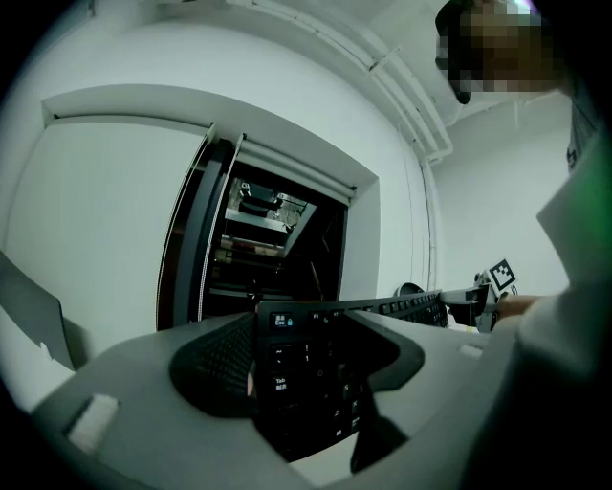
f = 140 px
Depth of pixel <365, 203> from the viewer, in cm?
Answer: 80.2 centimeters
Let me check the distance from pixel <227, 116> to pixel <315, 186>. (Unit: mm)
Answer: 547 millimeters
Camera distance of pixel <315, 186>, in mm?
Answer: 775 millimeters
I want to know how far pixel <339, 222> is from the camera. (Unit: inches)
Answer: 36.3 inches
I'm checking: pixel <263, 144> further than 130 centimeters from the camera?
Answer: Nope
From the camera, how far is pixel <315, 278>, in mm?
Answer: 1010 millimeters
